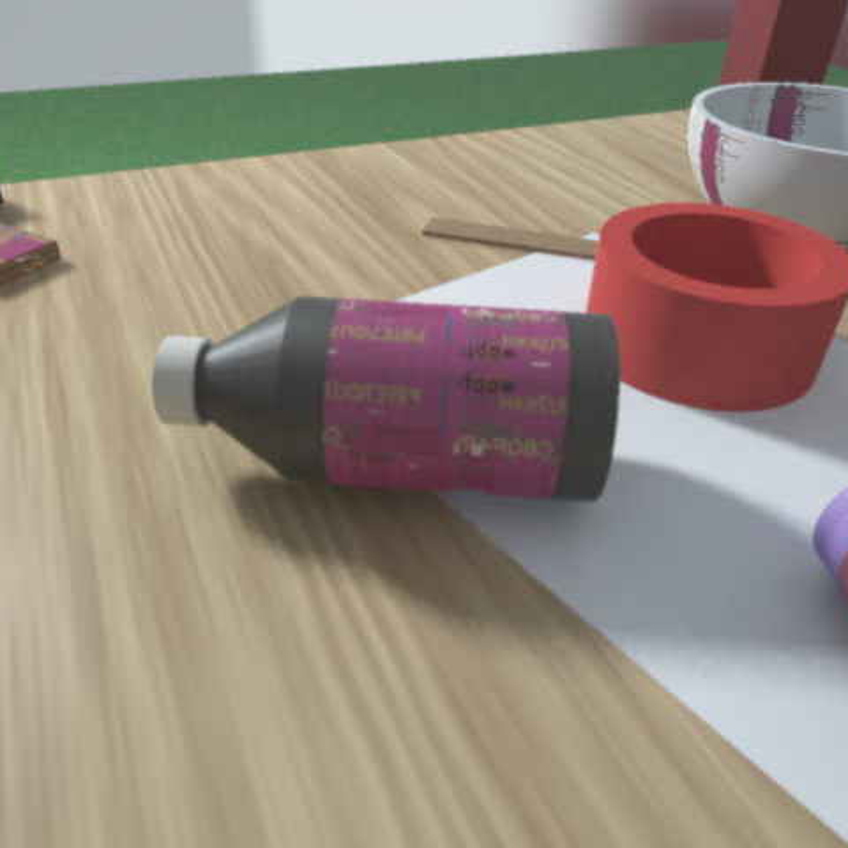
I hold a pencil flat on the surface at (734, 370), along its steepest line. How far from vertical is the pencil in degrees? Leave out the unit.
0
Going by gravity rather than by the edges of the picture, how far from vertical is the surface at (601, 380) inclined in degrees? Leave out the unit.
50
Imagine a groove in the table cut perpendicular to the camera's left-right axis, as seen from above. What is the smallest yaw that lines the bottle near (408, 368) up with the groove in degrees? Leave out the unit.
88
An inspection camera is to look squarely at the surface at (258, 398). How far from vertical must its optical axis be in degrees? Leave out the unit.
68
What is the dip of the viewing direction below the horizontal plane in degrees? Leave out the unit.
37
